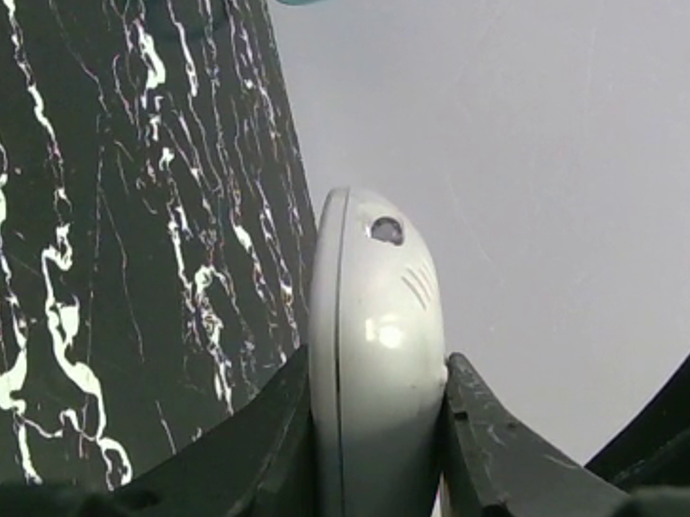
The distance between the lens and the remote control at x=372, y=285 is 0.107 meters.
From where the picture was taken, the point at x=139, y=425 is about 0.370 meters away.
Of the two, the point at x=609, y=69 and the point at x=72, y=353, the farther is the point at x=609, y=69.
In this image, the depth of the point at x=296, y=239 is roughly 0.652 meters.
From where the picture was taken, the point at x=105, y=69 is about 0.414 meters away.
